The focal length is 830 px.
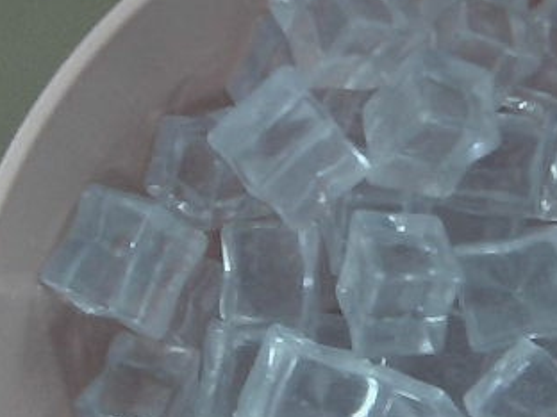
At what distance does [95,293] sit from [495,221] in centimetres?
8.6

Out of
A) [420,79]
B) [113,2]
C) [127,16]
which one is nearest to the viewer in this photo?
[127,16]

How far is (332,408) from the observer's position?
167 millimetres

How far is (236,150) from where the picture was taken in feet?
0.533

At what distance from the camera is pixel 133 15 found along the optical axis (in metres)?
0.147

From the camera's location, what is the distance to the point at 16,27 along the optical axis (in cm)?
25.3

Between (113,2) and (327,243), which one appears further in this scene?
(113,2)

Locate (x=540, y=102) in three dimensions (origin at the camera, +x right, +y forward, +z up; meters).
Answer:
(0.057, 0.177, 0.023)

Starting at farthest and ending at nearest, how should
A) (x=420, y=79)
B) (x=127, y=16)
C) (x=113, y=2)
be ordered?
(x=113, y=2)
(x=420, y=79)
(x=127, y=16)

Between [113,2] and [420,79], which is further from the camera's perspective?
[113,2]

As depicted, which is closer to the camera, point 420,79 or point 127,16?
point 127,16

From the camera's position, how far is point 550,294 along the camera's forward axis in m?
0.174

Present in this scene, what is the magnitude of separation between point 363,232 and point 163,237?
1.64 inches

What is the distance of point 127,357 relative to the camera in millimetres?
177

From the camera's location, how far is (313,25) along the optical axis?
0.537ft

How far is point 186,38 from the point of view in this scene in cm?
16.5

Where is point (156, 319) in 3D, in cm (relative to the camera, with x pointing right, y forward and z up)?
(-2.5, 17.3, -2.3)

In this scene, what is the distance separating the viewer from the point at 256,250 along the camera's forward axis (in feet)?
0.579

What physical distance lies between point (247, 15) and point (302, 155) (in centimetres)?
3.2

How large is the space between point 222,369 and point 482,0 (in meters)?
0.096

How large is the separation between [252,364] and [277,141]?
0.047 meters

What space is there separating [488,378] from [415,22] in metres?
0.075

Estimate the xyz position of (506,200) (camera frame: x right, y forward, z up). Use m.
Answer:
(0.049, 0.178, 0.002)
